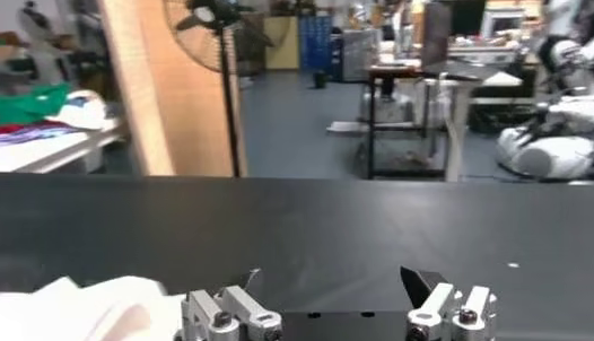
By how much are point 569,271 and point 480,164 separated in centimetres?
260.8

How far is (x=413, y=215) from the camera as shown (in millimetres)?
499

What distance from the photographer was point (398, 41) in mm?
3918

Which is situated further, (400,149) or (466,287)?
(400,149)

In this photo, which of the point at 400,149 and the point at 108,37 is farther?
the point at 400,149

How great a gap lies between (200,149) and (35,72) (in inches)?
54.59

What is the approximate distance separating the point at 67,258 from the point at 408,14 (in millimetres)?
4039

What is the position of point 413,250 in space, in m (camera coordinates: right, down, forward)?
(0.138, 0.094, 0.428)

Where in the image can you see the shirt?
(64, 326)

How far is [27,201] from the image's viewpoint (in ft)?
2.02

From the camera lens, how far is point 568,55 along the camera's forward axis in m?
2.04

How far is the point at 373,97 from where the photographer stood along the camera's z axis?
7.428ft

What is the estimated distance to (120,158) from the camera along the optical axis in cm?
321.9

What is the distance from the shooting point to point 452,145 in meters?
1.60

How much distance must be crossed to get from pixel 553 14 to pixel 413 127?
1.47 meters

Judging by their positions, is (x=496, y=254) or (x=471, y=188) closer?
(x=496, y=254)

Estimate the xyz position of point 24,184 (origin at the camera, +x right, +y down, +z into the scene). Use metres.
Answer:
(-0.486, 0.026, 0.681)

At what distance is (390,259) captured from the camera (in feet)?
1.36
